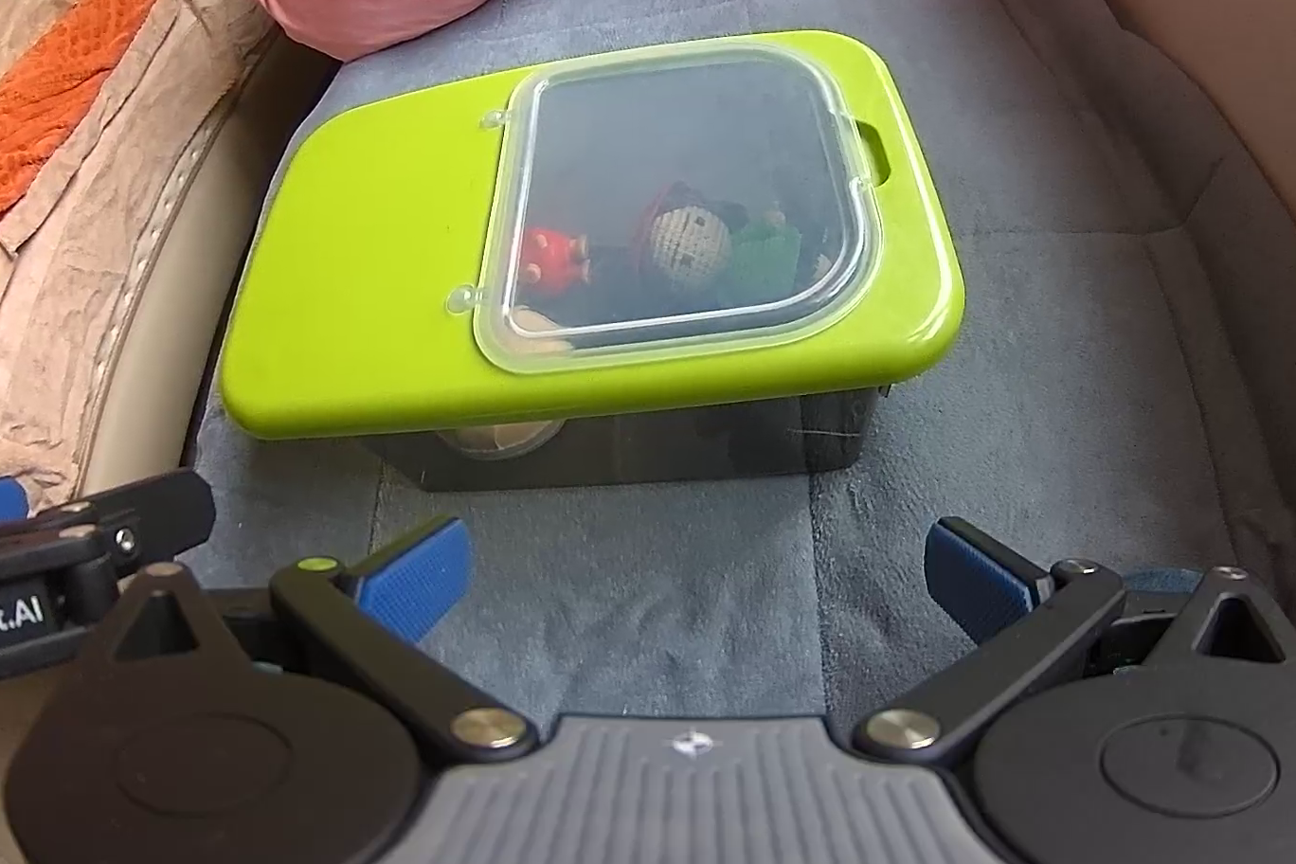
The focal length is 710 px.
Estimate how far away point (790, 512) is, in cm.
39.2
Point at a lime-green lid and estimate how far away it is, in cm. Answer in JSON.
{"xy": [371, 278], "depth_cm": 32.1}
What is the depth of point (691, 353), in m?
0.281
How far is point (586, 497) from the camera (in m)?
0.406
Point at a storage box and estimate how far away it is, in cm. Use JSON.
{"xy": [637, 453], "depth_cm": 41.1}
